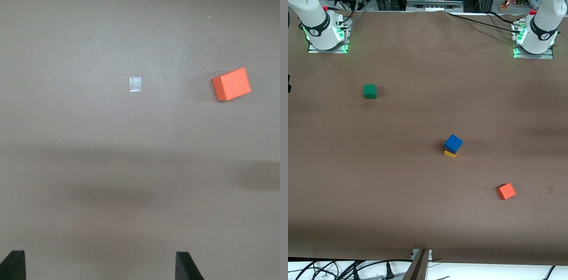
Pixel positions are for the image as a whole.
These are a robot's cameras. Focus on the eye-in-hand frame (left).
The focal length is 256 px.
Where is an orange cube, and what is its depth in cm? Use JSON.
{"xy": [230, 83], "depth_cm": 49.3}
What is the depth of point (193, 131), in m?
0.56
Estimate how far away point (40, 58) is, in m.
0.53
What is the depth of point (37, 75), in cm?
53.7
